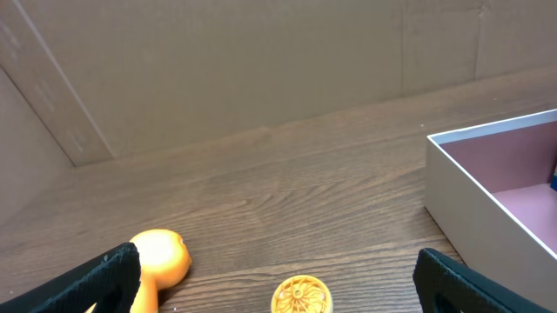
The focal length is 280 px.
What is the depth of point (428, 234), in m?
0.288
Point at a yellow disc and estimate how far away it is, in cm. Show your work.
Pixel: (302, 294)
Endpoints: (273, 293), (330, 293)
Size in the image = 330 - 273 = 57 px
Actual size ≈ 4.8 cm
Depth = focal length * actual size / size in the image = 280 * 4.8 / 57 = 23.6 cm
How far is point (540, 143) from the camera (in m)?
0.277
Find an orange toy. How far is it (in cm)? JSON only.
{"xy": [165, 259], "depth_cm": 28.0}
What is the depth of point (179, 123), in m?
0.608
